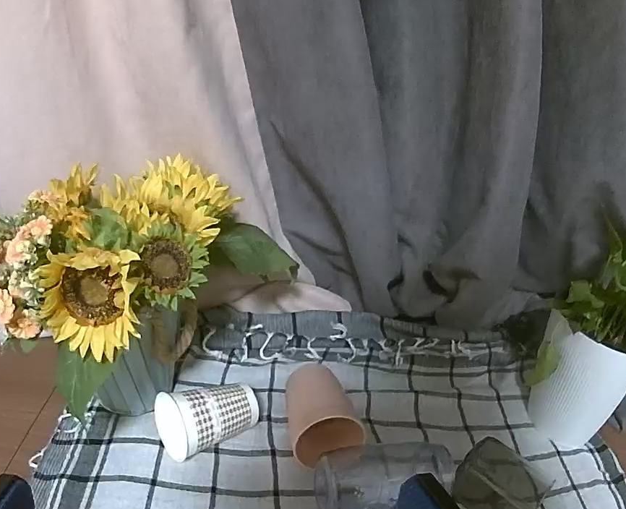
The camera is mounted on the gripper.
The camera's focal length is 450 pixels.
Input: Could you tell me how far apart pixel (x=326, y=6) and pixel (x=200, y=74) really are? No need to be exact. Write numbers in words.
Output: Sixteen centimetres.
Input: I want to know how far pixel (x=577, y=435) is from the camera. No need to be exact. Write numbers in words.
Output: Forty centimetres.
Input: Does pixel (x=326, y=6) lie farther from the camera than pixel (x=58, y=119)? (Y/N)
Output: N.
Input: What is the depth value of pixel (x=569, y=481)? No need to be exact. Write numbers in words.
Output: Thirty-six centimetres.
